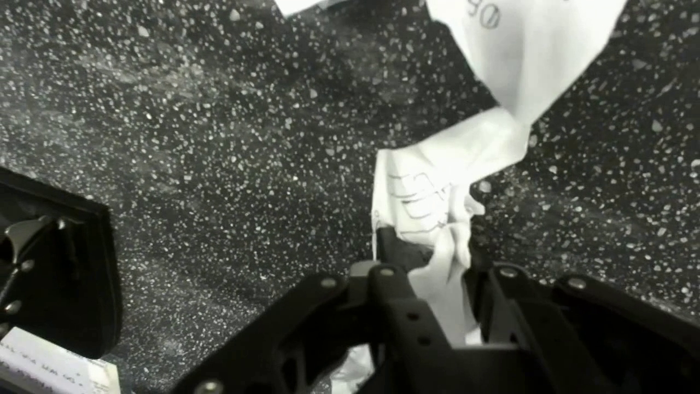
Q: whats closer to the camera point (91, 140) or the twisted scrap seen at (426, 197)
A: The twisted scrap seen at (426, 197) is nearer the lens.
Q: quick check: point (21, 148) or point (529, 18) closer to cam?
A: That would be point (529, 18).
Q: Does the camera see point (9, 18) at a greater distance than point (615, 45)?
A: yes
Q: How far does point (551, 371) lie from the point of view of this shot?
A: 77 mm from the camera.
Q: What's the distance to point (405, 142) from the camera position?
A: Depth: 166 mm.
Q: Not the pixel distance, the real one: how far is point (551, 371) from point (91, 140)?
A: About 236 mm apart.
